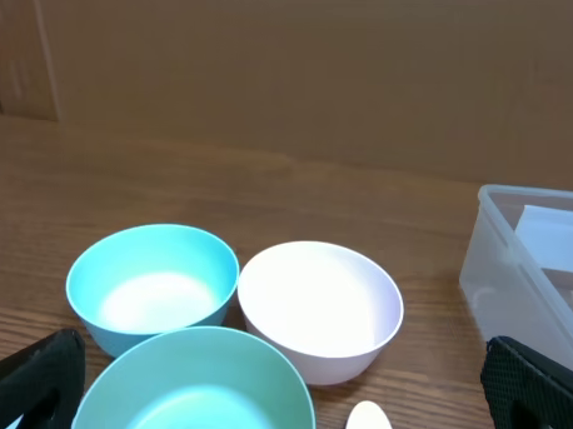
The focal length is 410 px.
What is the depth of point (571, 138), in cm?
55.8
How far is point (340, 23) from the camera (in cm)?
52.1
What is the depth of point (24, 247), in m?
0.374
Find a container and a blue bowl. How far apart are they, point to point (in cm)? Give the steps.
Container: at (320, 303), depth ≈ 34.2 cm
Blue bowl: at (154, 275), depth ≈ 35.0 cm
Offset in the image plane ≈ 14.4 cm
Depth offset = 35.0 − 34.2 = 0.8 cm
Distance = √(offset in the image plane² + depth offset²) = √(14.4² + 0.8²) = 14.4 cm
